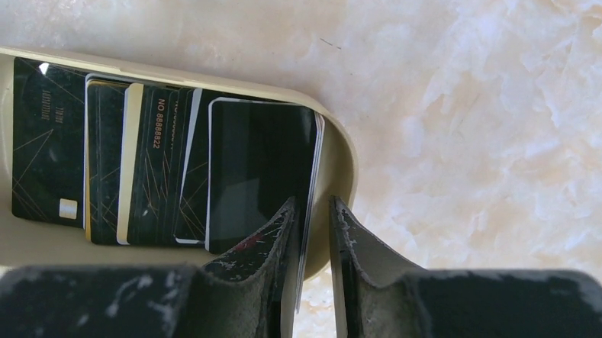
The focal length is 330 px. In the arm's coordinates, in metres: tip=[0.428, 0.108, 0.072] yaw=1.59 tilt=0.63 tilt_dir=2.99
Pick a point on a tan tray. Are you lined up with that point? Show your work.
Tan tray: pixel (37, 243)
Where the gripper would land, going straight down: (312, 192)
Error right in the image ≈ -0.138 m
Error up in the image ≈ -0.026 m
Image right, in the arm's axes = (cos(yaw), sin(yaw)) = (cos(1.59), sin(1.59)) = (-0.019, 1.000)
Image up, in the arm's axes = (-sin(yaw), cos(yaw)) = (-1.000, -0.019)
Move = error right × image right + error up × image up = -0.138 × (-0.019, 1.000) + (-0.026) × (-1.000, -0.019) = (0.029, -0.138) m
Target = tip + move = (0.428, 0.108) + (0.029, -0.138) = (0.457, -0.030) m
Length of the move = √(0.029² + (-0.138)²) = 0.141 m
Lined up (within 0.02 m)? 0.141 ≥ 0.02, so no
